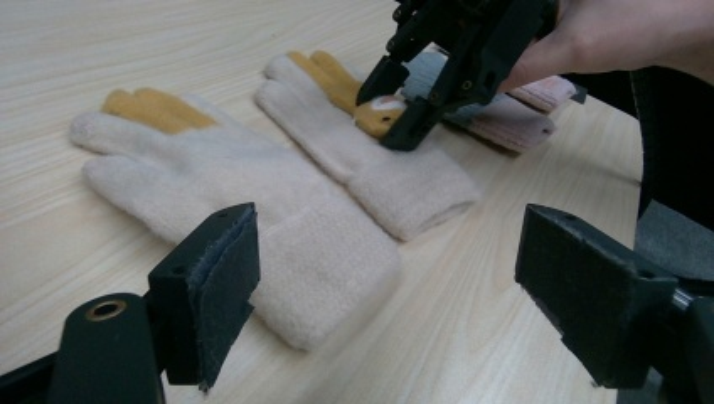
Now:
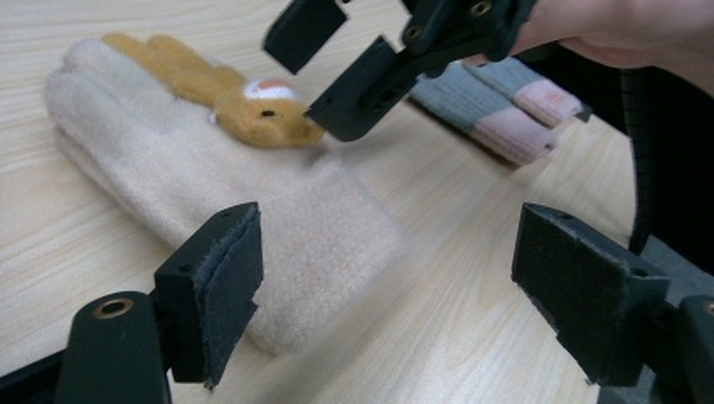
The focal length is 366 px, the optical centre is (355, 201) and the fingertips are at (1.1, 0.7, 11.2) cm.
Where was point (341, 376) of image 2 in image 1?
[369, 367]
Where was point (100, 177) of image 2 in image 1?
[126, 206]
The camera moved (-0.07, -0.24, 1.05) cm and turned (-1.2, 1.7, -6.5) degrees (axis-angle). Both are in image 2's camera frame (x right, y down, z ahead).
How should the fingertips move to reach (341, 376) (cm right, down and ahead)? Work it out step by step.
Same point in image 1: (369, 367)
Lens distortion: small
Corrected for the turn = (369, 367) rotated by (1.2, -1.7, 6.5) degrees = (340, 358)
Parallax in y = 358 − 376 = -18 px
Pixels from centre = 358 − 201 = 157 px
Depth = (focal length × move down − pixels from centre × move ahead) / parallax = (366 × (-0.24) − 157 × 1.05) / (-18) = (-87.84 − 164.85) / (-18) = -252.69 / (-18) = 14.0 cm
Right of the camera = (x − centre x) × depth / focal length = (341 − 355) × 14.0 / 366 = -0.5 cm
Down from the camera = (y − centre y) × depth / focal length = (376 − 201) × 14.0 / 366 = 6.7 cm
From the fingertips = (right, down, depth) − fingertips = (-0.5, 6.7, 14.0) − (1.1, 0.7, 11.2) = (-1.6, 6.0, 2.8) cm
Is that point where the fingertips would close? no
